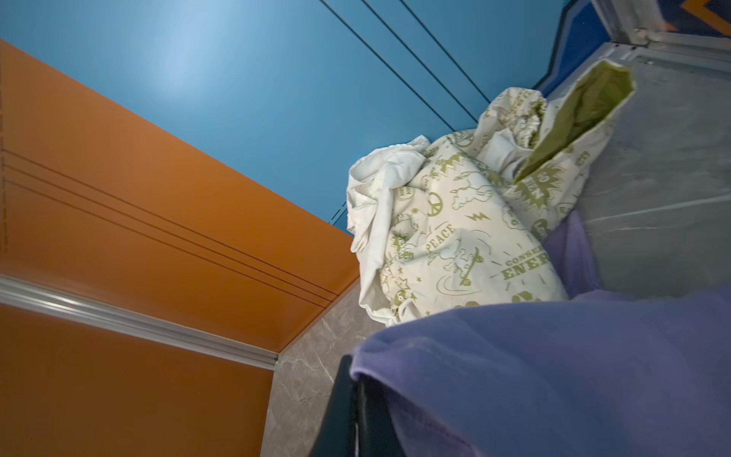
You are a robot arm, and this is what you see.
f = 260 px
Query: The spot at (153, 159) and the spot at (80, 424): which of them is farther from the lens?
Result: spot at (80, 424)
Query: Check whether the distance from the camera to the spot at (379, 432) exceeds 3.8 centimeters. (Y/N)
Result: Y
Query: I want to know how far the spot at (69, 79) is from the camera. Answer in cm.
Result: 41.4
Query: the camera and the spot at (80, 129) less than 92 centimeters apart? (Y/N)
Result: Y
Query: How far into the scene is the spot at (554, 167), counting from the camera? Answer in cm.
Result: 28.7
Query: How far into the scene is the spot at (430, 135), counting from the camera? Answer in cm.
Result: 50.5
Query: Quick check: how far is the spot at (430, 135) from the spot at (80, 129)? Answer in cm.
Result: 64.4
